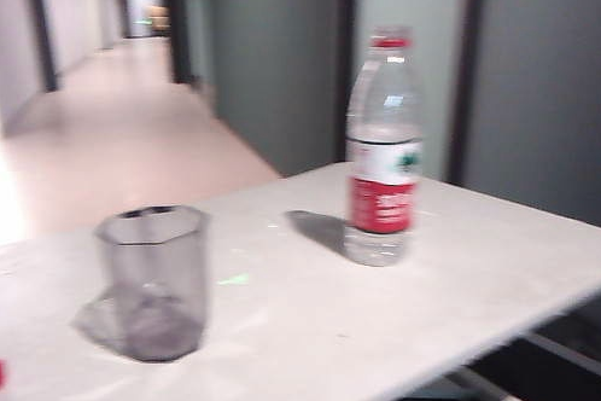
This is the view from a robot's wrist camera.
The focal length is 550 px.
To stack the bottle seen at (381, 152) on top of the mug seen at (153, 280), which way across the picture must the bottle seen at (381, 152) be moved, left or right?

Left.

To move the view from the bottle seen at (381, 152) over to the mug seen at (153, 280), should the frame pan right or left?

Left.

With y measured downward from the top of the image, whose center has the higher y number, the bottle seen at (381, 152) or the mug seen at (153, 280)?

The mug.

